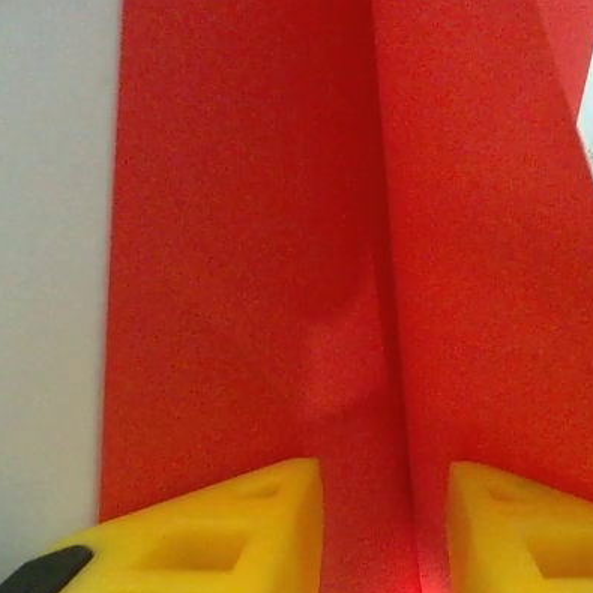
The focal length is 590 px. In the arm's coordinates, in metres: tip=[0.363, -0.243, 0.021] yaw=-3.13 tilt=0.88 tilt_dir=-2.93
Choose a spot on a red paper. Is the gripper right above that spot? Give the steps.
Red paper: at (255, 349)
Where the gripper would land: (357, 475)
Offset right in the image ≈ -0.017 m
Offset up in the image ≈ 0.028 m
Image right, in the arm's axes = (cos(yaw), sin(yaw)) = (cos(-3.13), sin(-3.13)) = (-1.000, -0.012)
Image up, in the arm's axes = (-sin(yaw), cos(yaw)) = (0.012, -1.000)
Move = offset right × image right + offset up × image up = -0.017 × (-1.000, -0.012) + 0.028 × (0.012, -1.000) = (0.017, -0.028) m
Target = tip + move = (0.363, -0.243) + (0.017, -0.028) = (0.380, -0.271) m
Distance to move = √(0.017² + (-0.028)²) = 0.033 m
Lined up (within 0.02 m)? 0.033 ≥ 0.02, so no
